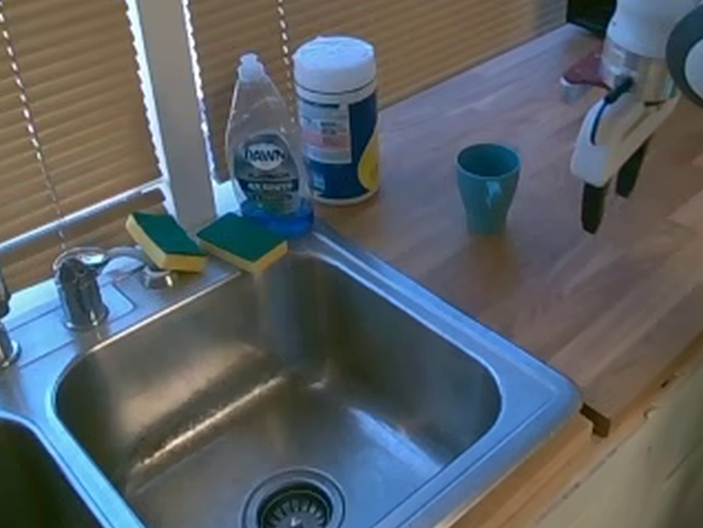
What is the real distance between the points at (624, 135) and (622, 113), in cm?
3.9
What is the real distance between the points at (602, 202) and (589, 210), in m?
0.025
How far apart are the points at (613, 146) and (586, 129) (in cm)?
3.1
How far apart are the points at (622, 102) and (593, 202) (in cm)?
12.8
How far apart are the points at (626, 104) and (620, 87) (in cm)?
2.0
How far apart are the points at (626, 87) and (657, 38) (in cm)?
5.6
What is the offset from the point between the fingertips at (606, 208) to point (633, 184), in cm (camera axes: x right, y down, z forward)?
3.3, -2.7, 1.2
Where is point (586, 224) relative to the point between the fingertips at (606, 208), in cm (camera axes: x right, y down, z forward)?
-3.0, 1.4, -3.6
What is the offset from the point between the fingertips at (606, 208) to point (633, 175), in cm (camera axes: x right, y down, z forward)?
3.2, -3.7, 0.7
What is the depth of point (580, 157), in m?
0.868
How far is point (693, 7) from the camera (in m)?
0.812
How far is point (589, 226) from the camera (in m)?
0.966
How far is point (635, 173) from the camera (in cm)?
100.7
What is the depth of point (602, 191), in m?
0.921
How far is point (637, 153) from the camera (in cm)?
99.3
